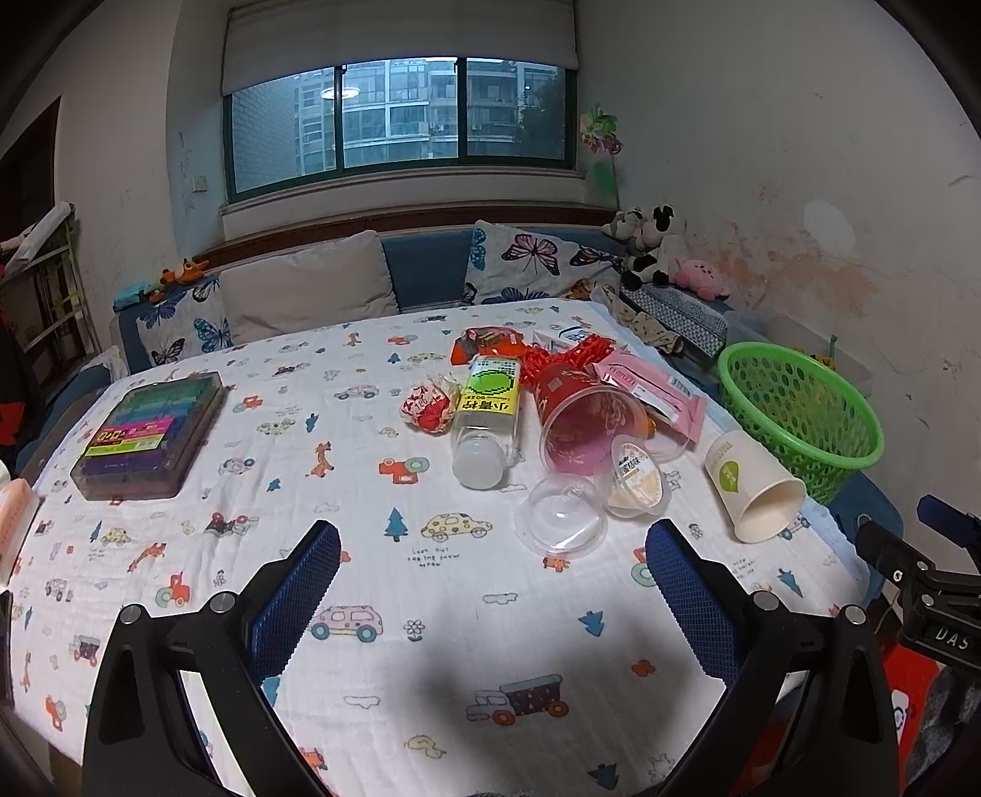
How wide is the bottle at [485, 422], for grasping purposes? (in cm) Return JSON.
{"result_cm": 5.5}
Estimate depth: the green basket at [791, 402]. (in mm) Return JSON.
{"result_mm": 468}
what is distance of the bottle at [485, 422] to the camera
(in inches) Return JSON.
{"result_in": 12.8}
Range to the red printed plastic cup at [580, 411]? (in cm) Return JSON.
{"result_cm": 37.5}
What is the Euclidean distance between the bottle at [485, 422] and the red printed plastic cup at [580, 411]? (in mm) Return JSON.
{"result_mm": 109}
